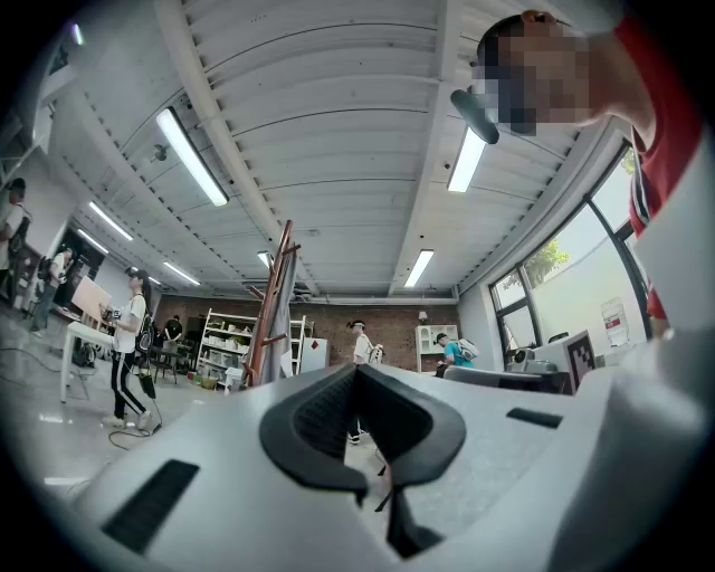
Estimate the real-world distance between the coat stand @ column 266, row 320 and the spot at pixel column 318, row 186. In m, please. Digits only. 1.7
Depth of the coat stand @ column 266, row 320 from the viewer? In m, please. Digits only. 0.6
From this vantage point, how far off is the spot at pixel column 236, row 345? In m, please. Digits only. 3.2
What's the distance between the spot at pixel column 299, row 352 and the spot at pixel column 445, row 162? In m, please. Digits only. 3.6
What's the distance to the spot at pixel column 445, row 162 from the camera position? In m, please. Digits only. 1.4
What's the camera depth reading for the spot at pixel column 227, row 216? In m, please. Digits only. 2.0
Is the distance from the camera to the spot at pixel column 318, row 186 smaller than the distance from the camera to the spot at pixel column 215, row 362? yep
